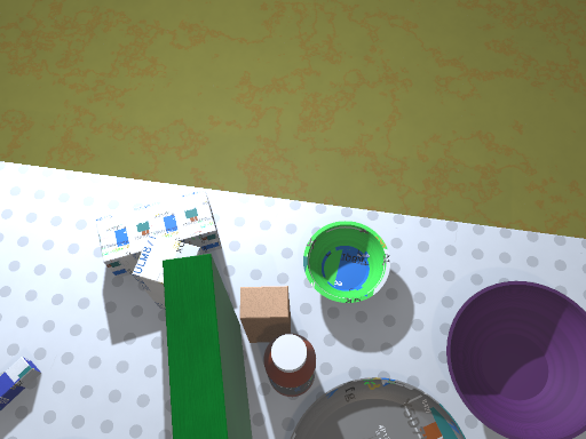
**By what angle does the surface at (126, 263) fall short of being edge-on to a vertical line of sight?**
0 degrees.

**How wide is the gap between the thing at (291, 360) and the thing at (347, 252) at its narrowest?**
0.054 metres.

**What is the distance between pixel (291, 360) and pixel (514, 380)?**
0.239 metres.

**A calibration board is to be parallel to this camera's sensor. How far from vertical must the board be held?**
67 degrees.

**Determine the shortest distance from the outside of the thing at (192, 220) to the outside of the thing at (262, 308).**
0.081 metres.

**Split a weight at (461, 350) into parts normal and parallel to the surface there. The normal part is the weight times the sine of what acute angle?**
47 degrees.

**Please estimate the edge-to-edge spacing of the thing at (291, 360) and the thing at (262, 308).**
0.007 metres.

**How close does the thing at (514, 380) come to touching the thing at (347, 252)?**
0.075 metres.

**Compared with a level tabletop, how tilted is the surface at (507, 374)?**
0 degrees.

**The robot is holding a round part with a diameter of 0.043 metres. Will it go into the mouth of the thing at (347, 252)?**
Yes.

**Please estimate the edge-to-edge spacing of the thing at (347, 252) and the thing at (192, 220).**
0.090 metres.

